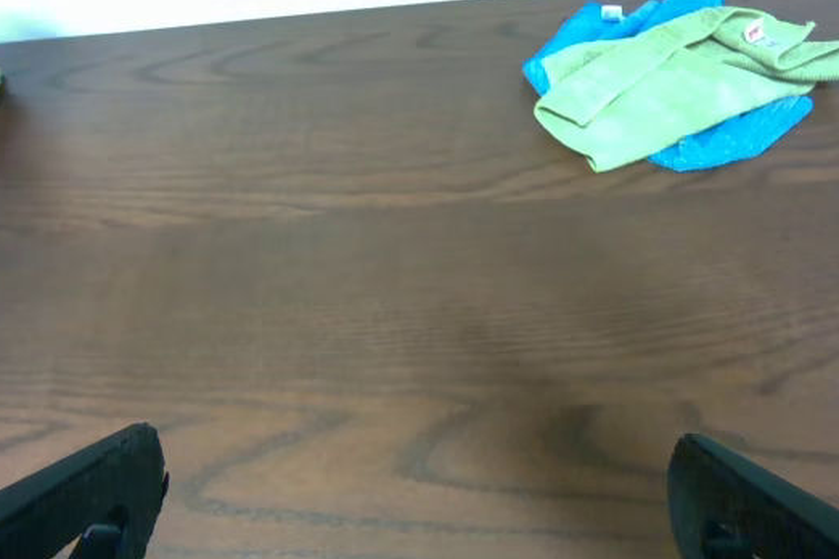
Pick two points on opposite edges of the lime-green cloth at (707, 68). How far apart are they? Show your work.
Real size: about 25.7 cm
Opposite edges: (542, 124), (807, 35)
Apparent size = sqrt((807 - 542)^2 + (124 - 35)^2) = 280 px
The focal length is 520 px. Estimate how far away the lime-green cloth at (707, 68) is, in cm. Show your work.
Distance from the camera = focal length * real size / apparent size = 520 * 25.7 / 280 = 47.7 cm
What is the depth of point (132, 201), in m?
0.47
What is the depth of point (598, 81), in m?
0.47
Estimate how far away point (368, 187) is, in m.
0.46
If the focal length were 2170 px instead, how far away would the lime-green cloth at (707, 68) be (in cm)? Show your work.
Distance from the camera = focal length * real size / apparent size = 2170 * 25.7 / 280 = 199.2 cm
